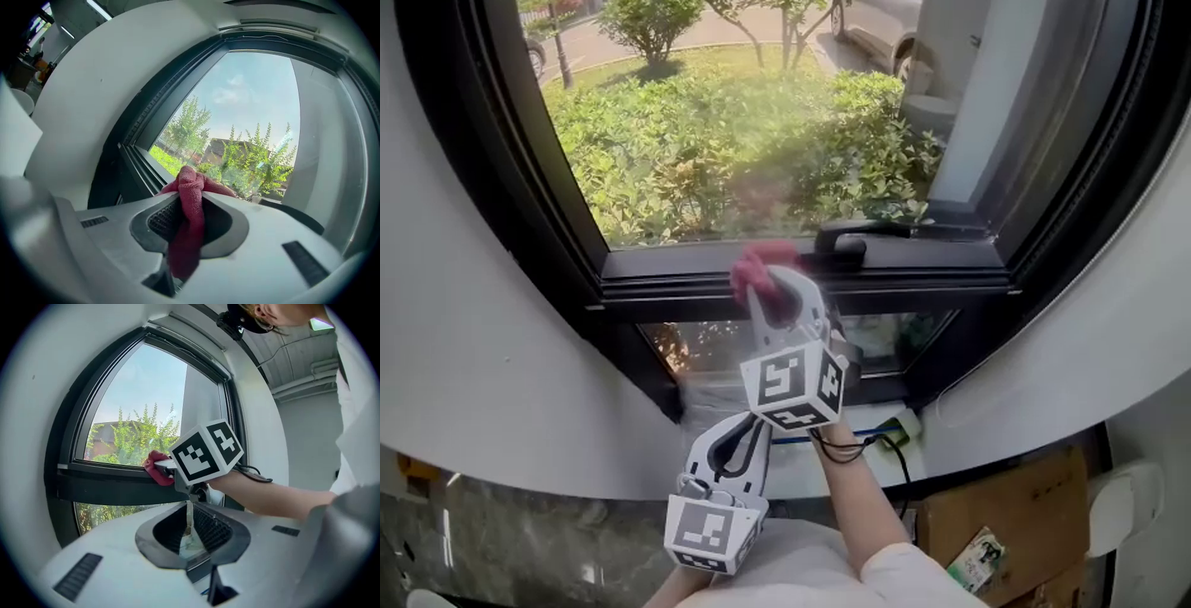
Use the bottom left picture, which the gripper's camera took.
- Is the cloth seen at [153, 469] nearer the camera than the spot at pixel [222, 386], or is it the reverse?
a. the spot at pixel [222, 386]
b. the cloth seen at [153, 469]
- b
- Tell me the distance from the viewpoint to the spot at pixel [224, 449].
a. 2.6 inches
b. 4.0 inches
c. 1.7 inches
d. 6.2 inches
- b
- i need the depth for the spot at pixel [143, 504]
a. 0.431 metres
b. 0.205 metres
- b
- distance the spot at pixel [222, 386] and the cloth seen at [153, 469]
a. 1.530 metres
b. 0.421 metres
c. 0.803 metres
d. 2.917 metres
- c
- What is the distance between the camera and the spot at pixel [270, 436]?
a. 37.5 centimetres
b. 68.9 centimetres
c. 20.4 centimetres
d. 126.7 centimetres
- a
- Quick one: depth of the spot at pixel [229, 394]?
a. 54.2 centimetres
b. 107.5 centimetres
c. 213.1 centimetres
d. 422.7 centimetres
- a
